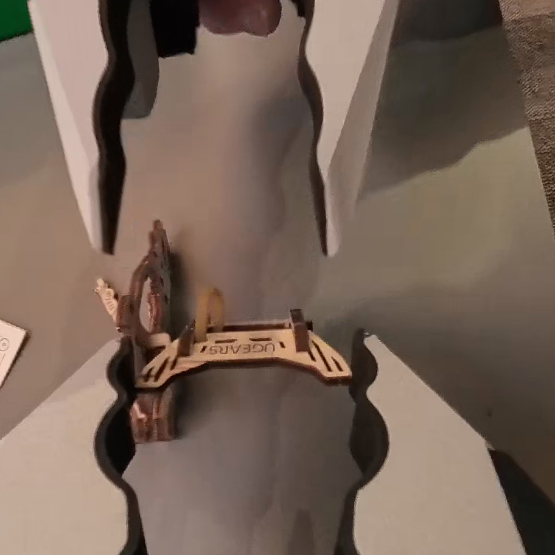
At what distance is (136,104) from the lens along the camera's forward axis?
0.178 metres

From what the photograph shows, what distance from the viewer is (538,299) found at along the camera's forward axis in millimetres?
200

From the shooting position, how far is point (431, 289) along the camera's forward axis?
0.208 metres

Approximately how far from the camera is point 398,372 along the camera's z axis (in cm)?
11.3

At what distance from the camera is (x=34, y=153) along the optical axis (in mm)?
278

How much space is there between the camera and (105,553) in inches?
2.45

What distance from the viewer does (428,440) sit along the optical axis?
0.296 feet

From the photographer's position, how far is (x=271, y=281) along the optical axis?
0.220 m

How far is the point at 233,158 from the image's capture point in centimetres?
25.5
